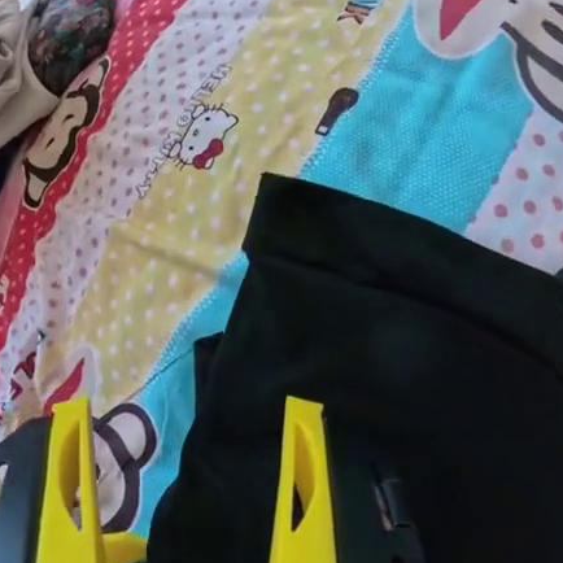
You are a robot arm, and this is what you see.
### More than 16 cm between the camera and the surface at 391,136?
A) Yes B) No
A) Yes

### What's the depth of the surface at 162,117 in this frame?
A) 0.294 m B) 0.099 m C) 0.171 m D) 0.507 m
A) 0.294 m

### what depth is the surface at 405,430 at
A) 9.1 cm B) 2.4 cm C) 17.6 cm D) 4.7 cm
C) 17.6 cm

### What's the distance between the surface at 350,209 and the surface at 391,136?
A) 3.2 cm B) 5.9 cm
B) 5.9 cm

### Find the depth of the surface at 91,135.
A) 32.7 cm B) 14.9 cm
A) 32.7 cm

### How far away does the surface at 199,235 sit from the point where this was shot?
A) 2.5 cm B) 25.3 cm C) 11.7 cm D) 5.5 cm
B) 25.3 cm

